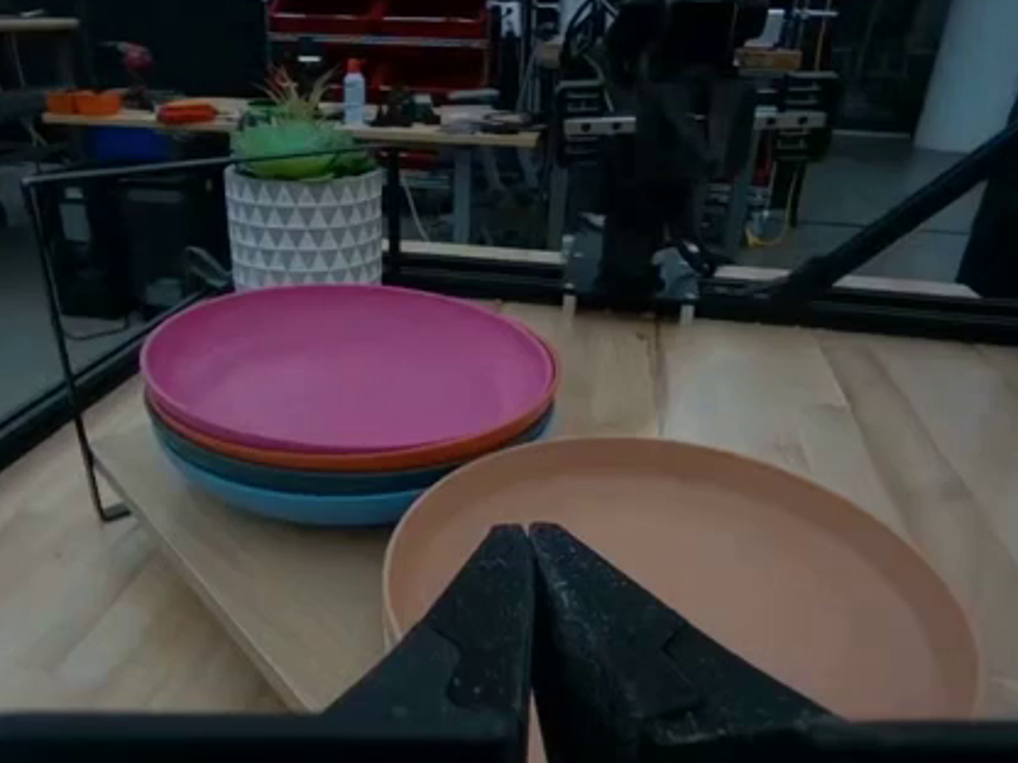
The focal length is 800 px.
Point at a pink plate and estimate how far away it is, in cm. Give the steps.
Position in the image: (316, 370)
Endpoints: (145, 369), (554, 369)
Size in the image = 554 − 145 = 409 px
True size ≈ 19.3 cm
Distance = focal length × true size ÷ size in the image = 800 × 19.3 ÷ 409 = 37.8 cm
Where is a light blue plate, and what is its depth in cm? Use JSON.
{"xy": [370, 509], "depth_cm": 32.2}
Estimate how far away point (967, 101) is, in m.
4.227
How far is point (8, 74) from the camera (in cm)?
354.2
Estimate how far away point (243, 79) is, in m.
3.444
